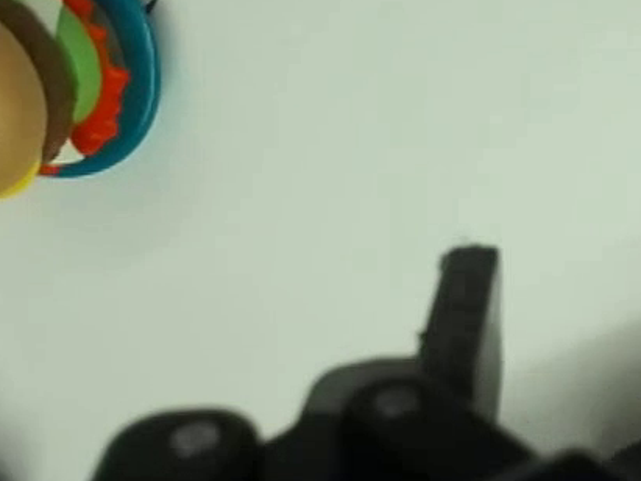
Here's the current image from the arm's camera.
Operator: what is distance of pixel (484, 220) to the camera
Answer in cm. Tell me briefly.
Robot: The camera is separated from pixel (484, 220) by 38.3 cm.
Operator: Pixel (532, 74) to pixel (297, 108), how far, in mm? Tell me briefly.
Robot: Pixel (532, 74) and pixel (297, 108) are 81 mm apart.
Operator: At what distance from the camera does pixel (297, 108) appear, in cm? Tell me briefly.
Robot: Seen from the camera, pixel (297, 108) lies at a depth of 38.6 cm.
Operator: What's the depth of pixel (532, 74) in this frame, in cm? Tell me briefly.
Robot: The z-distance from the camera to pixel (532, 74) is 35.1 cm.
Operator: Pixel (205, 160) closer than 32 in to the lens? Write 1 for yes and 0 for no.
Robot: 1
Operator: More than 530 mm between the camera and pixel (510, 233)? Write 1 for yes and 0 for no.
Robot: 0
